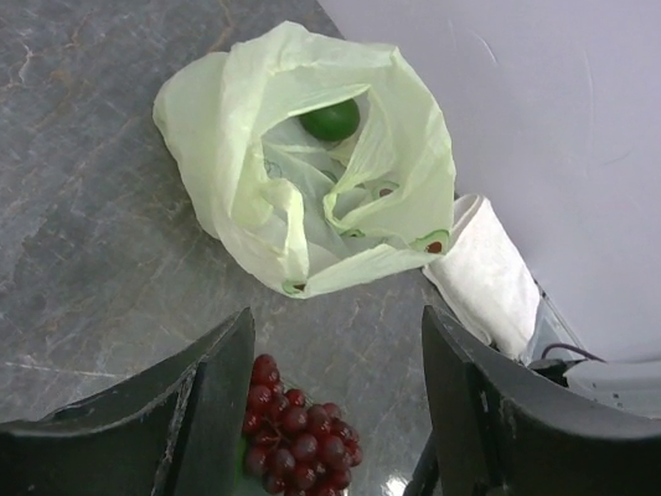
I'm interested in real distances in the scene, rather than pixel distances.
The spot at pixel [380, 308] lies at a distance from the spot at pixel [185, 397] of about 55.4 centimetres.
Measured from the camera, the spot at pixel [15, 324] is 37.0 centimetres away.
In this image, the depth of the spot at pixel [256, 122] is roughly 44.5 centimetres.
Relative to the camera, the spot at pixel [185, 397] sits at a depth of 8.5 centimetres.
